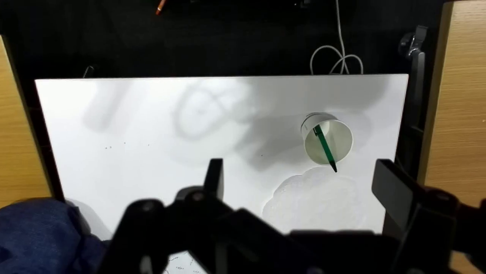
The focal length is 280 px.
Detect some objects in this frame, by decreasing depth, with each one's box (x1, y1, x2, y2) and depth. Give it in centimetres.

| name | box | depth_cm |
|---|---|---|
| dark blue cloth | [0, 199, 106, 274] | 57.2 |
| green pen | [313, 124, 337, 172] | 54.9 |
| white cup | [301, 113, 353, 165] | 54.3 |

